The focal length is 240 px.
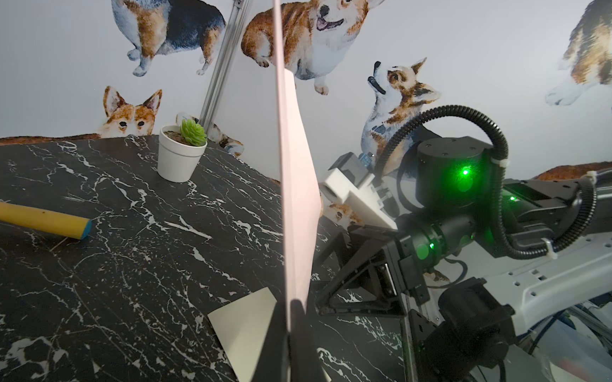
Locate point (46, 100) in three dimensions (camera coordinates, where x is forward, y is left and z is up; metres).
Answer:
(0.379, 0.459, 0.149)

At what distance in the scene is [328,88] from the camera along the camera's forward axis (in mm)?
653

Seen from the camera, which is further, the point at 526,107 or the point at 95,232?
the point at 526,107

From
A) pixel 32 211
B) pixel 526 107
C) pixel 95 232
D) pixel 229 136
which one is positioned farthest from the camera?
pixel 229 136

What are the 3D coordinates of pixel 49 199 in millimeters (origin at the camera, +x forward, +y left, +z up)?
(306, 357, -11)

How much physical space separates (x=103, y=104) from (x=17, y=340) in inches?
17.51

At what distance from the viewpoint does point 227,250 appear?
400 millimetres

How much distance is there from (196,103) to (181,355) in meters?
0.661

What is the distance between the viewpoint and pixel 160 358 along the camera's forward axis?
238 millimetres

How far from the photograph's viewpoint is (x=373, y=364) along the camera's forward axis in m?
0.369

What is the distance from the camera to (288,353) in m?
0.070

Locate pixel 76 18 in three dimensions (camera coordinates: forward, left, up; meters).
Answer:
(0.362, 0.390, 0.276)

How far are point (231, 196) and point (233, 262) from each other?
18.8cm

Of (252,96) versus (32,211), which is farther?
(252,96)

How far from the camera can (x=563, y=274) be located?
0.356 m

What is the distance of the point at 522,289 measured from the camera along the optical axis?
0.363 metres

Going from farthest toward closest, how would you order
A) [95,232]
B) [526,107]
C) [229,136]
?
[229,136], [526,107], [95,232]

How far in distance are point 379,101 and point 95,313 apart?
661 mm

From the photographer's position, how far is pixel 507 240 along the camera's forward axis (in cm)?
25.6

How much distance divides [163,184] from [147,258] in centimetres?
17.9

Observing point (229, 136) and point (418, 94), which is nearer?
point (418, 94)

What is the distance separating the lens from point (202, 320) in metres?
0.290

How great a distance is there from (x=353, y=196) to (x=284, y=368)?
0.624 feet
